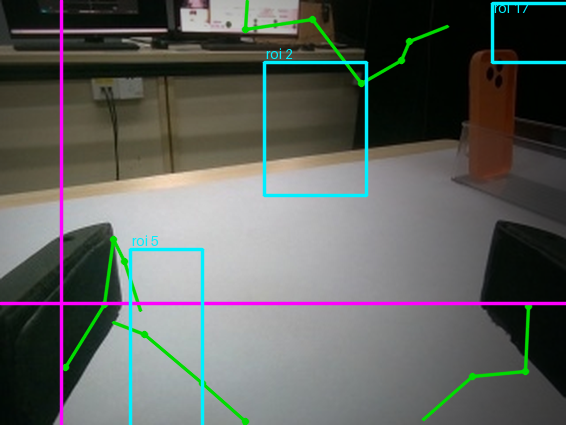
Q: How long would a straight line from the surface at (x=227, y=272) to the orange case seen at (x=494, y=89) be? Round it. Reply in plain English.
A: It comes to 0.4 m.
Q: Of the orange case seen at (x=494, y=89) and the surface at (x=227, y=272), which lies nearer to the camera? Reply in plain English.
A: The surface at (x=227, y=272) is nearer.
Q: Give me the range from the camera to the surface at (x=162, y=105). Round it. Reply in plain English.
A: About 1.4 m from the camera.
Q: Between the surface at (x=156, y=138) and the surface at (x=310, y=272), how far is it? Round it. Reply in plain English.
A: 1.3 m or so.
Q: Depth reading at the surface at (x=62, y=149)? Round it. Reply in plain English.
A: That's 1.3 m.
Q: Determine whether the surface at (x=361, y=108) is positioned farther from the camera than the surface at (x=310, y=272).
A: yes
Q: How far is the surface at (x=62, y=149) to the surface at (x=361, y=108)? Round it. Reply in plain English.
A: About 1.1 m.
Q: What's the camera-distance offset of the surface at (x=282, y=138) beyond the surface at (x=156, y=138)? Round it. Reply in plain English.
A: 0.3 m farther.
